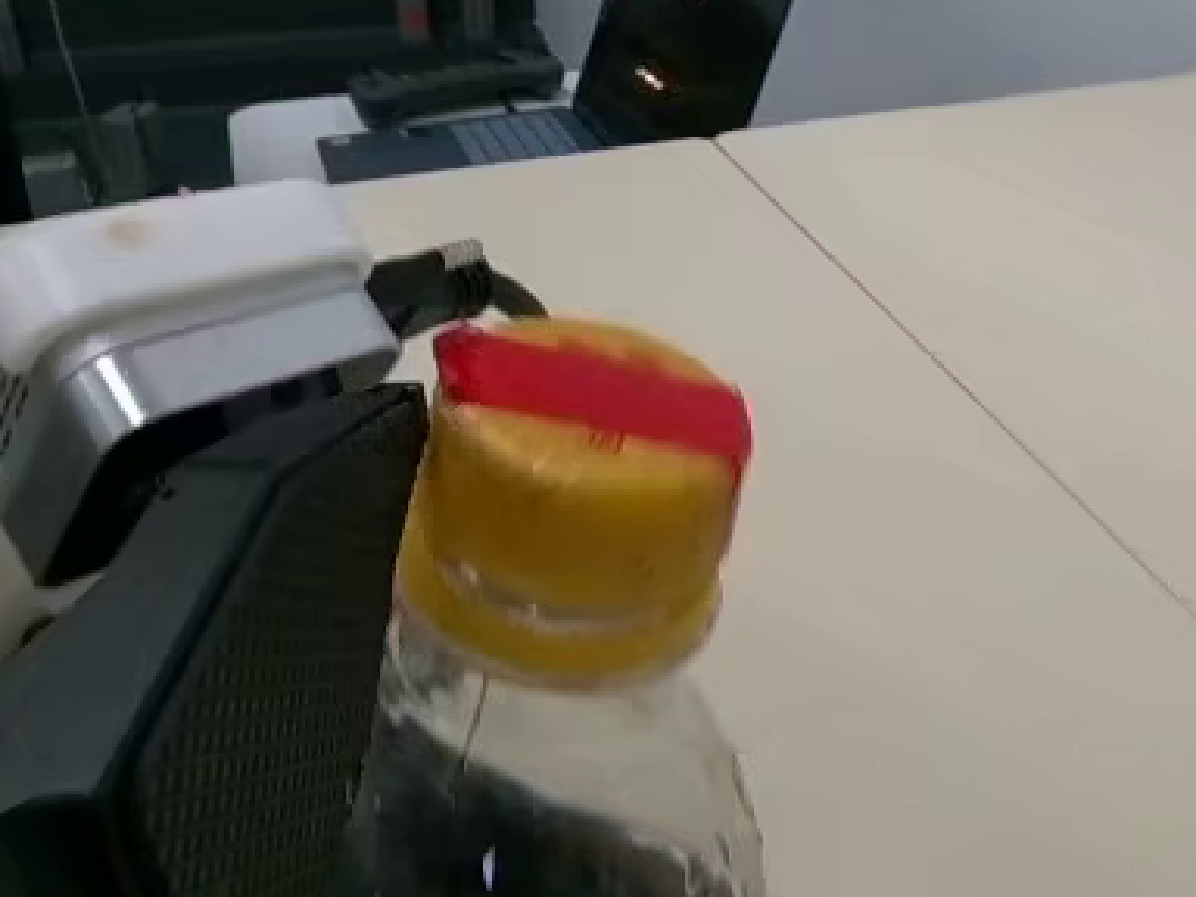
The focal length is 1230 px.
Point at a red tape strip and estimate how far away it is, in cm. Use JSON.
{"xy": [568, 384], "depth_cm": 10.3}
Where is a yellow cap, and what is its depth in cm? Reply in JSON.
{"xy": [562, 546], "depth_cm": 9.6}
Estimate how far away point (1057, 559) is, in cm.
37.4
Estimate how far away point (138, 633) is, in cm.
6.3
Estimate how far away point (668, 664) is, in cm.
10.7
